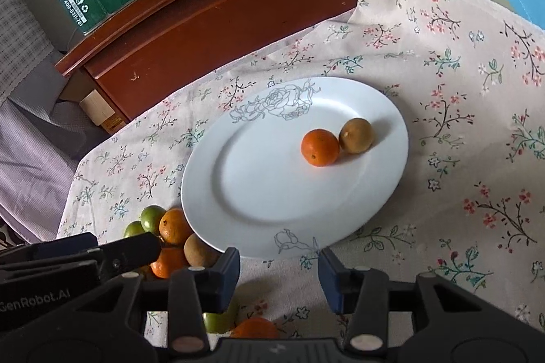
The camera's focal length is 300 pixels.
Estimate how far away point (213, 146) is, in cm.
30.8
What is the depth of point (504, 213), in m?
0.163
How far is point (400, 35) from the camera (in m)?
0.316
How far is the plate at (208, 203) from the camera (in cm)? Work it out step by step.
Real size ≈ 20.1 cm
Edges: (184, 213), (405, 124)
Size in the image = √((405 − 184)² + (213 − 124)²) = 238 px
Depth = focal length × real size / size in the image = 300 × 20.1 / 238 = 25.3 cm
